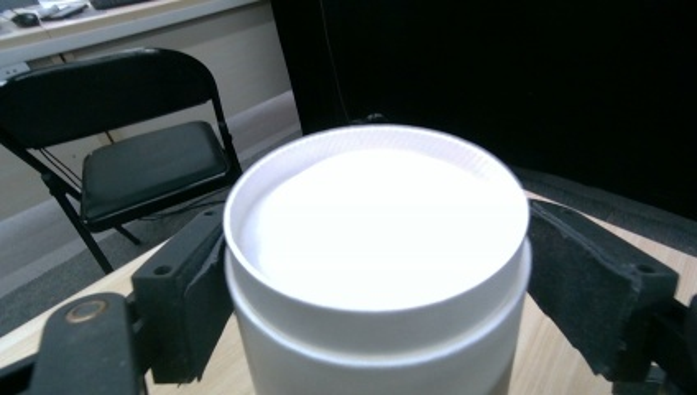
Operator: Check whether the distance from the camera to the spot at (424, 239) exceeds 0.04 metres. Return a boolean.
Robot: true
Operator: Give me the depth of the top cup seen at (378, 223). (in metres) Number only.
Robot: 0.08
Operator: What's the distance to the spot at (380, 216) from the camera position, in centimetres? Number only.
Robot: 9
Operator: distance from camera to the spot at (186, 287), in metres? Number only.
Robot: 0.07
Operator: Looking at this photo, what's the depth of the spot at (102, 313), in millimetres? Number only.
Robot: 63
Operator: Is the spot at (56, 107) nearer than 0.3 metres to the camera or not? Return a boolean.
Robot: false
